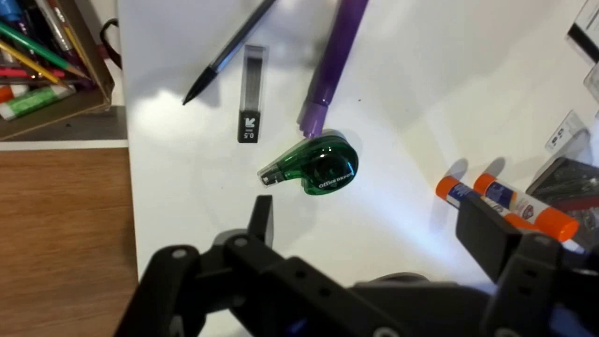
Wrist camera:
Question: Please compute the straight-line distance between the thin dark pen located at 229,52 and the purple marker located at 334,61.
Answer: 3.1 in

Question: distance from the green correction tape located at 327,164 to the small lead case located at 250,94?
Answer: 3.6 in

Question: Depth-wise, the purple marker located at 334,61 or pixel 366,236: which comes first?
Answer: the purple marker located at 334,61

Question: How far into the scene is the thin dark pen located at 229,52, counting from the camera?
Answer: 9.1 in

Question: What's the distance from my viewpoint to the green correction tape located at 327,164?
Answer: 11.7 in

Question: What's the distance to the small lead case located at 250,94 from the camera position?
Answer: 10.0 in

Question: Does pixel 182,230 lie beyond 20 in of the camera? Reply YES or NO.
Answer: NO

